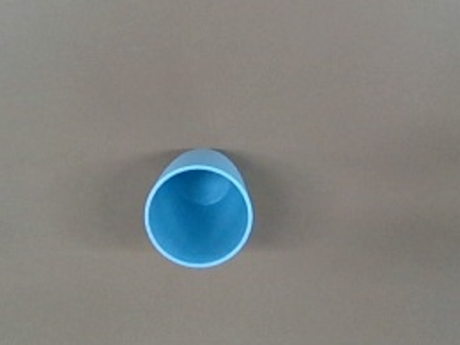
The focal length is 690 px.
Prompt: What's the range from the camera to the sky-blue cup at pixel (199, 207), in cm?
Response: 59.6 cm

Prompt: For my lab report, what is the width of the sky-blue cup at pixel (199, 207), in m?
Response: 0.084 m

